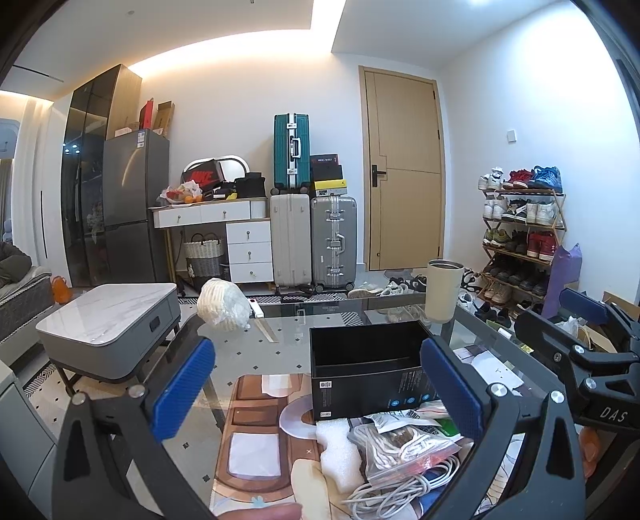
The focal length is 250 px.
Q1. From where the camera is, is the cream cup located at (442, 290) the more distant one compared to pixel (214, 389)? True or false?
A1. True

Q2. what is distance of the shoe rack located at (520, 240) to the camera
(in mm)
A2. 1237mm

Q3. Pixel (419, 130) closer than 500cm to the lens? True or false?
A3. True

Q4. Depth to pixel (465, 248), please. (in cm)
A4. 213.2cm

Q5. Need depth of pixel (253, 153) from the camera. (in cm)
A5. 203.6cm

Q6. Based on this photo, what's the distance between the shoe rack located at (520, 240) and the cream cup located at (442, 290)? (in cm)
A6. 137.1cm

